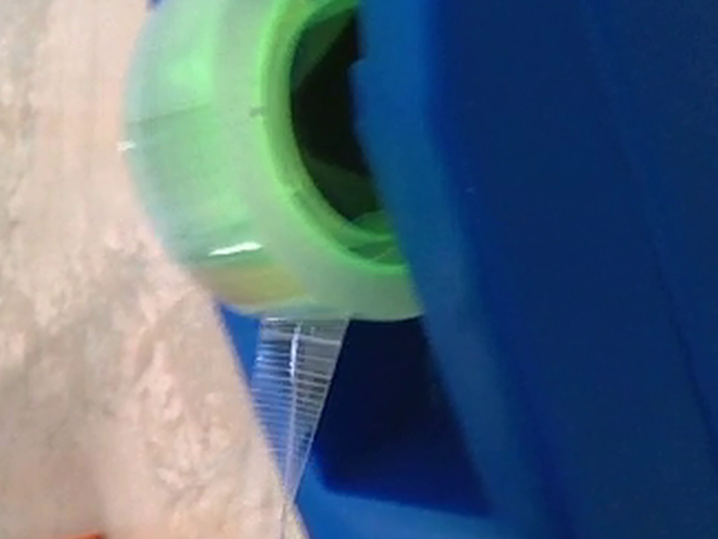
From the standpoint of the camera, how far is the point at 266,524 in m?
0.221

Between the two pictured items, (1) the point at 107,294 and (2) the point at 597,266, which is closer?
(2) the point at 597,266

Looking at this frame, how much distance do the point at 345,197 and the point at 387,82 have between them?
13 millimetres

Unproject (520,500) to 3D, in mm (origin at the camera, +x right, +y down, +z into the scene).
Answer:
(17, 24, 92)

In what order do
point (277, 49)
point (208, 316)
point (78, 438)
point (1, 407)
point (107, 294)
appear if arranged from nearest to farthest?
point (277, 49)
point (208, 316)
point (107, 294)
point (78, 438)
point (1, 407)

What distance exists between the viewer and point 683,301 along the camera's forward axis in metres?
0.099

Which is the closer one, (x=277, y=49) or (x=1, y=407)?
(x=277, y=49)

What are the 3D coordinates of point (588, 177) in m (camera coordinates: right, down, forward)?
(0.023, -0.009, 0.092)

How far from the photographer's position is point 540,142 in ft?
0.292

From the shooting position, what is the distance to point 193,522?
0.817 ft

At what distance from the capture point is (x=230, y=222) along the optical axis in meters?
0.087

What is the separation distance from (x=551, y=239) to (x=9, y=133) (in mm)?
312

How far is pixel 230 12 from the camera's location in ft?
0.279

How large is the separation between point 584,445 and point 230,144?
47 millimetres

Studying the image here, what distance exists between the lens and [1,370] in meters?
0.370

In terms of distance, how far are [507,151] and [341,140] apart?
17 mm

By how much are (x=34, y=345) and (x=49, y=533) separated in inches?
2.95

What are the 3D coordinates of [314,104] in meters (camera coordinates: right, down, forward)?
(-0.005, -0.017, 0.090)

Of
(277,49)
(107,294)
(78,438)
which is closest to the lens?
(277,49)

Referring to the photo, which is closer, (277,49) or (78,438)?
(277,49)

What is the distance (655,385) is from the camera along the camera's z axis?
0.096 metres

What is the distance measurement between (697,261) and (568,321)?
21 mm

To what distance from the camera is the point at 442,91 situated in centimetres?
8.3
